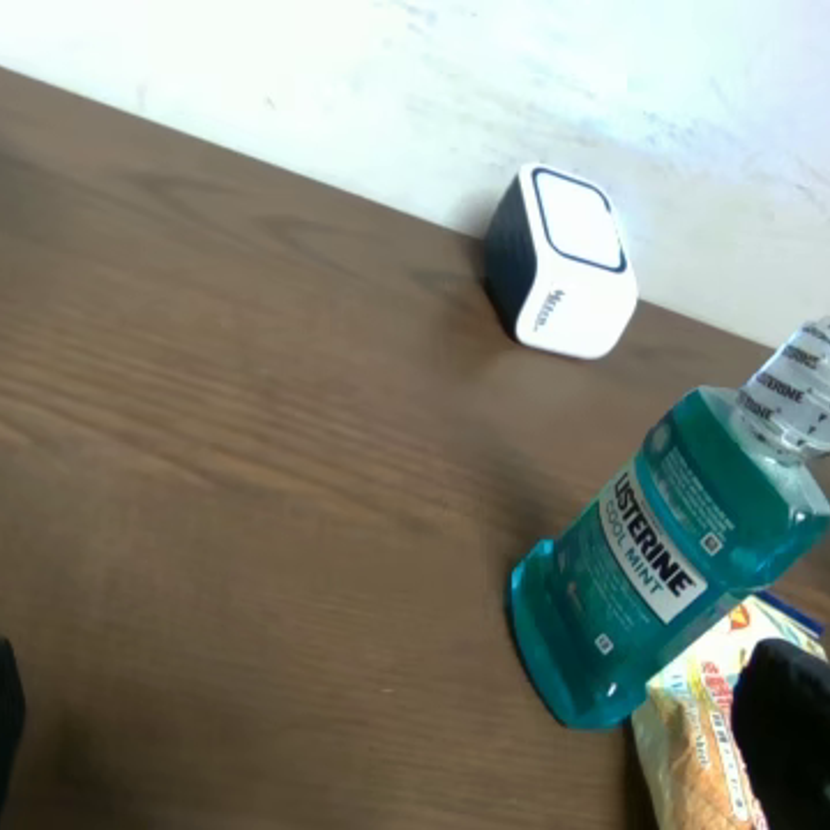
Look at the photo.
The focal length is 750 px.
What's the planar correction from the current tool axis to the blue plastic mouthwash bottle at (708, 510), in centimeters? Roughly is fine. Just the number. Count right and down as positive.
(11, 6)
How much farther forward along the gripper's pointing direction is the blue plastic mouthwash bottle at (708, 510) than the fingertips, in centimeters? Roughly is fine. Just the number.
13
